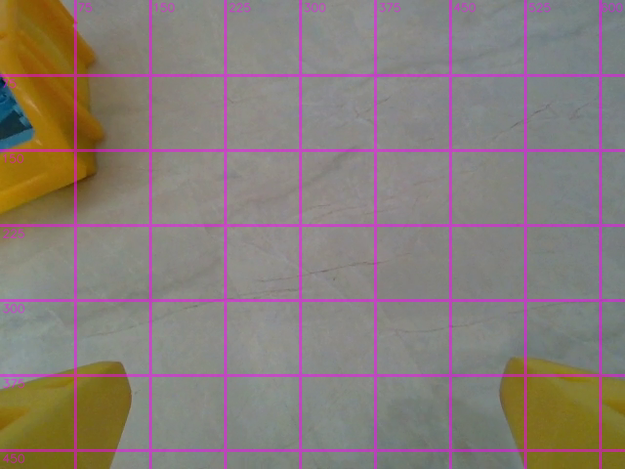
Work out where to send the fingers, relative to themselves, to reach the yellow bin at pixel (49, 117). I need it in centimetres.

left: 14.0, then up: 4.0, then forward: 14.1

